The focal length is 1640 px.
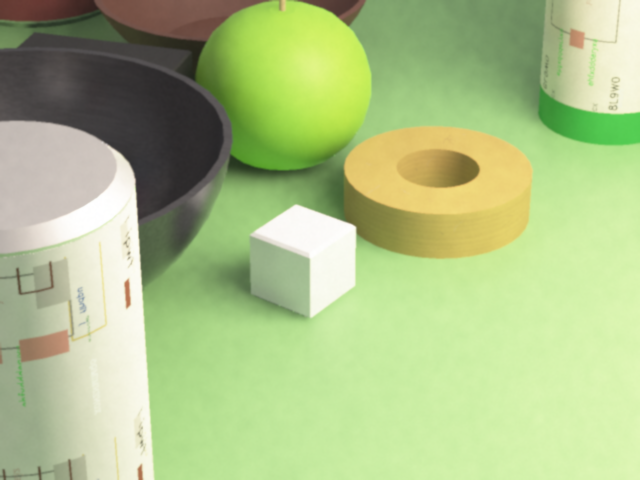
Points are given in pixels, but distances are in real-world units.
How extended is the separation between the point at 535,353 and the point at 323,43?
15.6 cm

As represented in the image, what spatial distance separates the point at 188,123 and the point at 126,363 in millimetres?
203

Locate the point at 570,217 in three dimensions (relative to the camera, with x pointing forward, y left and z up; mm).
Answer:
(635, -97, 9)

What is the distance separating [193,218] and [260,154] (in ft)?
0.36

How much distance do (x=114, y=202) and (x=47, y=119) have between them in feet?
0.81

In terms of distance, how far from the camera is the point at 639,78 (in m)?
0.67

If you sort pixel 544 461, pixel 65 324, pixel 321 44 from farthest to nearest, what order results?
pixel 321 44, pixel 544 461, pixel 65 324

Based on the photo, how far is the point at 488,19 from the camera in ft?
2.64

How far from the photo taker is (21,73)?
63.5 cm

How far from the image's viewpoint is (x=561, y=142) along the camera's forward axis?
69.0cm

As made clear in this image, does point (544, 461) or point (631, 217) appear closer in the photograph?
point (544, 461)

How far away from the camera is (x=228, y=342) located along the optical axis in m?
0.56

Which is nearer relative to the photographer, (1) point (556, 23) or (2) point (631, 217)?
(2) point (631, 217)

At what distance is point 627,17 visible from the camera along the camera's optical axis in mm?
659

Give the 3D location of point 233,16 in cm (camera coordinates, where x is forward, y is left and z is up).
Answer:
(65.2, 3.4, 8.9)

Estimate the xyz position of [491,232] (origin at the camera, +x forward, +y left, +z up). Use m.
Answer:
(0.608, -0.063, 0.003)

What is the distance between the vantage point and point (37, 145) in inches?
16.52

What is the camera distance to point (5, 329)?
1.283 feet

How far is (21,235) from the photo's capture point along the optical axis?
0.38m

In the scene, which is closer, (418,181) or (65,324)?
(65,324)

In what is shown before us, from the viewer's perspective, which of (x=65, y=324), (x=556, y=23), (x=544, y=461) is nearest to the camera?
(x=65, y=324)

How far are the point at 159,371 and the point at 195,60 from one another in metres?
0.21

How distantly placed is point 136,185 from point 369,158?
91mm
